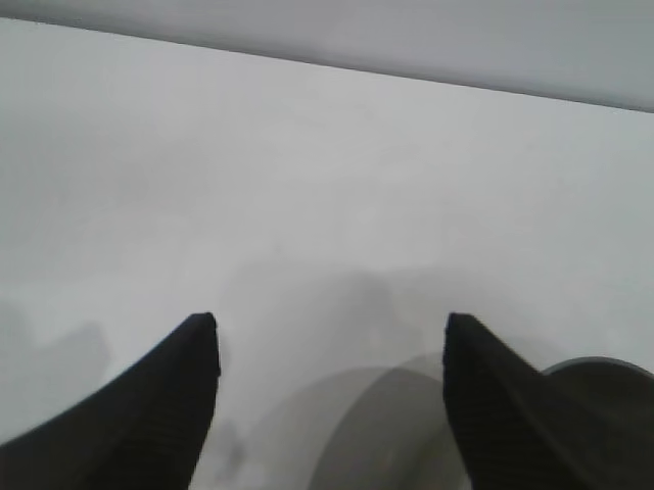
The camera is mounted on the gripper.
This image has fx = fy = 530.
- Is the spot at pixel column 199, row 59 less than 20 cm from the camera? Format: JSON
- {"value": false}
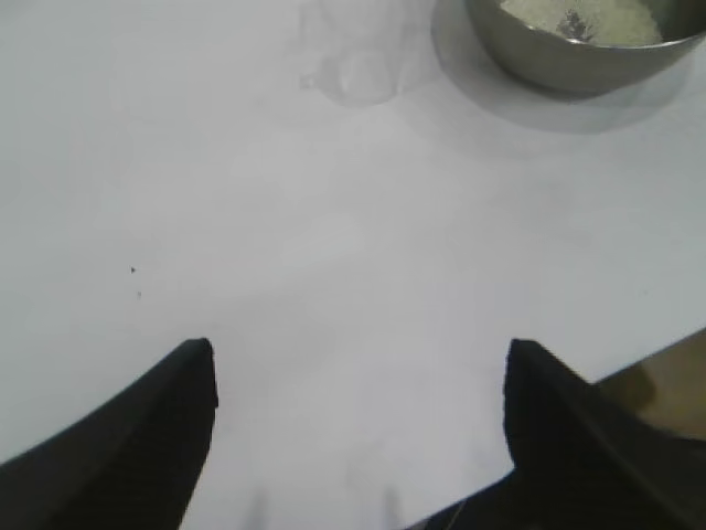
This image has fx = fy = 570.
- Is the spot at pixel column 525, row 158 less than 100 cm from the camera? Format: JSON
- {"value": true}
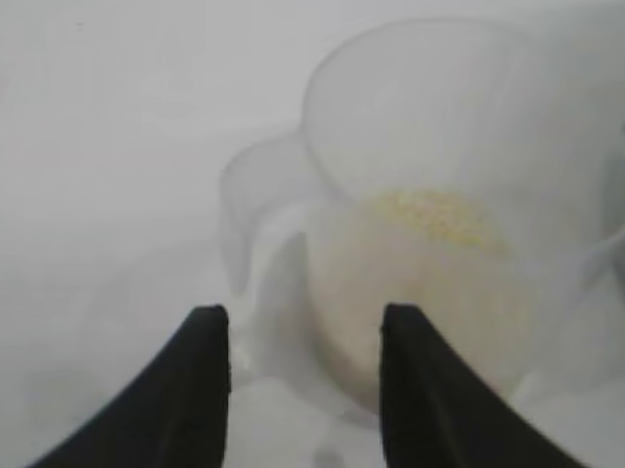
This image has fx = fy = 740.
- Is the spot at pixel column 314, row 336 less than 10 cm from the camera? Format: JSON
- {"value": false}
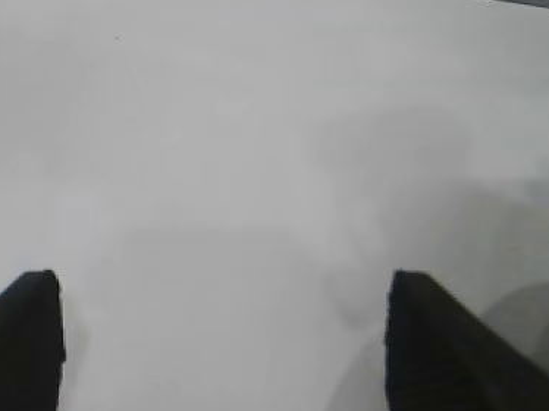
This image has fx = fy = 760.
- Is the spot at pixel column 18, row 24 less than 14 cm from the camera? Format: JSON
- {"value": false}
